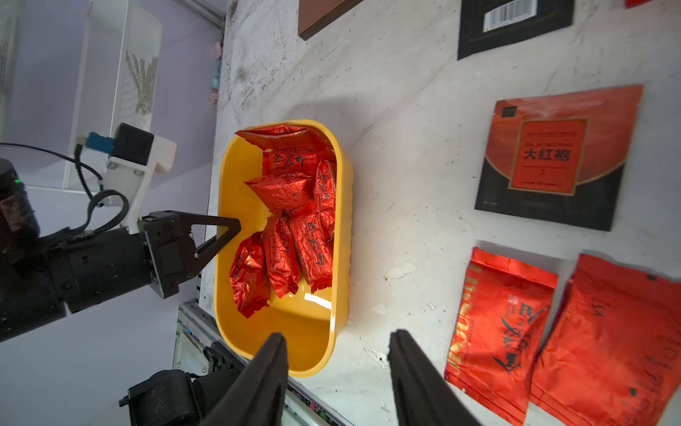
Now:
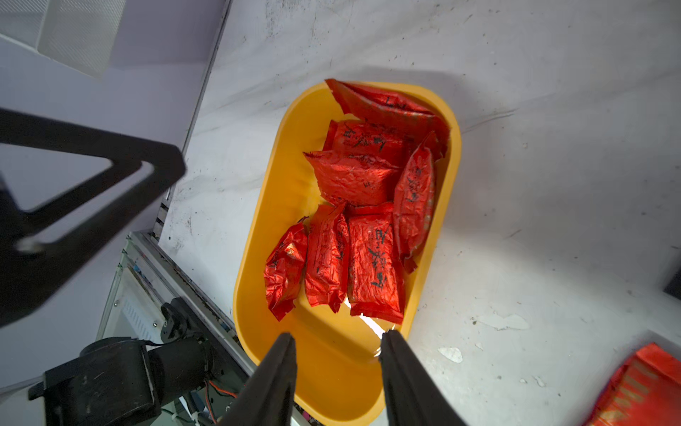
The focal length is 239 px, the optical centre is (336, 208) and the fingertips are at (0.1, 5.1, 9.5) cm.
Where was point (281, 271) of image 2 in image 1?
[242, 279]
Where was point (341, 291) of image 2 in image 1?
[294, 275]
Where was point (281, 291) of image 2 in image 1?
[244, 294]
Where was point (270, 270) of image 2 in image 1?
[233, 280]
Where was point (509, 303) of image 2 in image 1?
[401, 255]
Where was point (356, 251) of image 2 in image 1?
[300, 244]
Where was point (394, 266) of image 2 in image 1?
[325, 245]
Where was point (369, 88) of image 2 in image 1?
[264, 128]
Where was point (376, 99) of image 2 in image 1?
[273, 133]
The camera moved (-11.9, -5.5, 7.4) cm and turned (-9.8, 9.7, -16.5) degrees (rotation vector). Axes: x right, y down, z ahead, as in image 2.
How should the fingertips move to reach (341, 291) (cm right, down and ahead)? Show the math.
Same point in image 1: (294, 275)
Lens distortion: small
Corrected for the turn = (294, 275) rotated by (9.8, -9.7, 16.5) degrees = (241, 215)
Parallax in x = 241 - 341 = -100 px
Pixels from centre = 241 - 336 = -95 px
Depth = (focal length * move right - pixels from centre * move ahead) / parallax = (239 * (-11.9) - (-95) * 7.4) / (-100) = (-2844.1 - (-703)) / (-100) = -2141.1 / (-100) = 21.4 cm
Right of the camera ~ 0.5 cm
Down from the camera ~ 6.9 cm
Offset = (right, down, depth) - fingertips = (0.5, 6.9, 21.4) - (0.1, 5.1, 9.5) = (0.4, 1.8, 11.9) cm
Between the fingers? no
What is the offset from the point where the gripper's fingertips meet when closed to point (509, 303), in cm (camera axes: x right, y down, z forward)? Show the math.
Same point in image 1: (401, 255)
Lens distortion: small
Corrected for the turn = (401, 255) rotated by (9.8, -9.7, 16.5) degrees = (349, 223)
Parallax in x = 349 - 509 = -160 px
Pixels from centre = 349 - 336 = 13 px
Depth = (focal length * move right - pixels from centre * move ahead) / parallax = (239 * (-11.9) - 13 * 7.4) / (-160) = (-2844.1 - 96.2) / (-160) = -2940.3 / (-160) = 18.4 cm
Right of the camera ~ 13.4 cm
Down from the camera ~ 6.9 cm
Offset = (right, down, depth) - fingertips = (13.4, 6.9, 18.4) - (0.1, 5.1, 9.5) = (13.3, 1.8, 8.9) cm
Between the fingers? no
